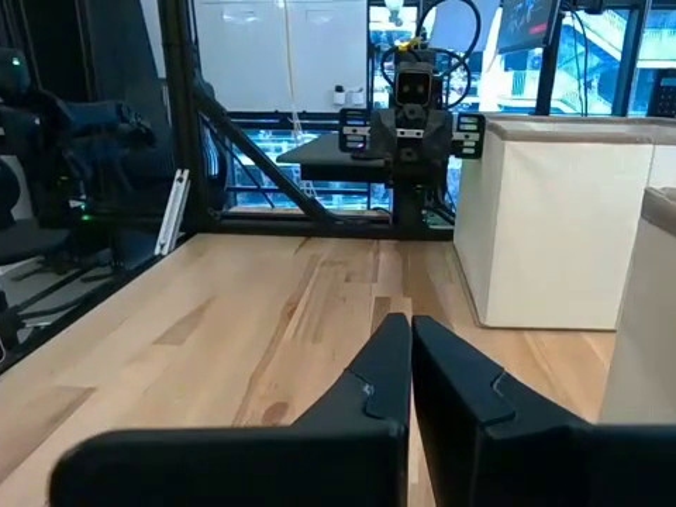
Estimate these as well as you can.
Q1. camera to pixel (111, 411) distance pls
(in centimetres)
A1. 37.0 cm

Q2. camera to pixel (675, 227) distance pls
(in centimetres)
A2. 12.7 cm

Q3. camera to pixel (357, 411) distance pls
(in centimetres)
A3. 6.1 cm

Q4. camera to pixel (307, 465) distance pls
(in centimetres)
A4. 3.6 cm

